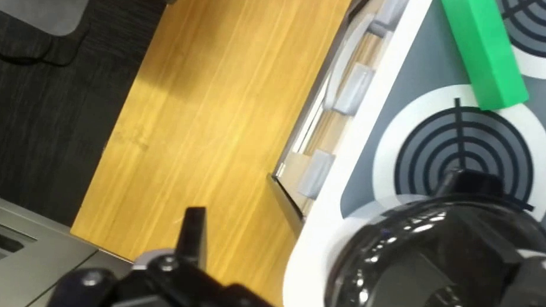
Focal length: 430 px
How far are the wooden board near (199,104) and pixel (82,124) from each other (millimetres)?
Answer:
around 541 mm
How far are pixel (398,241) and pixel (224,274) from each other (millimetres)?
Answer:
around 665 mm
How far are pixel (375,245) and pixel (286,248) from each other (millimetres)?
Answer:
around 631 mm
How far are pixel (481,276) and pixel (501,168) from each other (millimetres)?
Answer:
around 182 mm
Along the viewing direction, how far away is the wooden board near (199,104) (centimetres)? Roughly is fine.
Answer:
around 81 cm
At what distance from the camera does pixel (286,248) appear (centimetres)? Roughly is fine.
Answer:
around 84 cm
